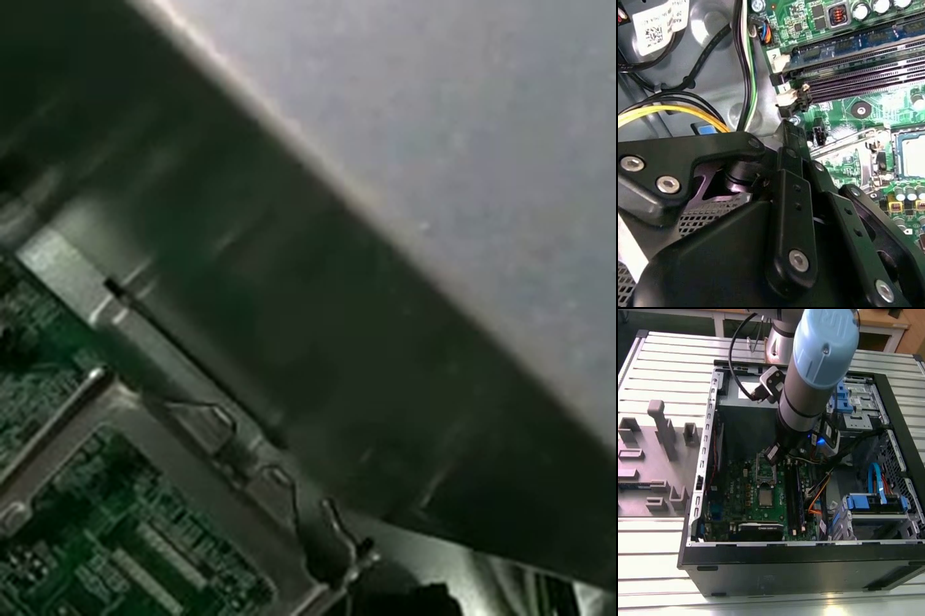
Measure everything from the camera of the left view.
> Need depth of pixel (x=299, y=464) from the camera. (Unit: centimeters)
Around 18.8 centimeters.
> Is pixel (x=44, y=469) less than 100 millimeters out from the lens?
Nope.
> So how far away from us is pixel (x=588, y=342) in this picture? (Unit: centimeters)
Around 4.9 centimeters.
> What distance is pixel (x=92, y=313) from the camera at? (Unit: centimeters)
Around 19.2 centimeters.
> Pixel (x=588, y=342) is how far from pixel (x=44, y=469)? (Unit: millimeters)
Around 147 millimeters.
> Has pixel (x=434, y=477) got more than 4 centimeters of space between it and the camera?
Yep.
